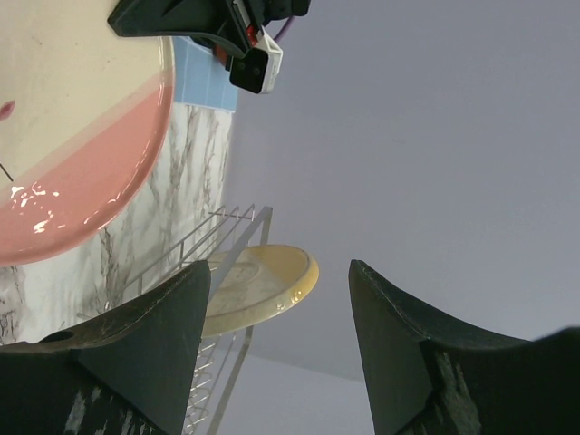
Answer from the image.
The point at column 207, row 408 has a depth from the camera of 66.0 centimetres.
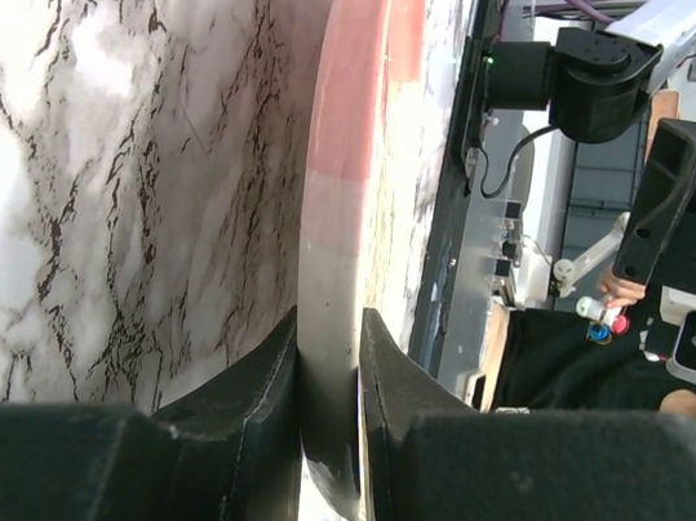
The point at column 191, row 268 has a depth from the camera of 14.2 centimetres.
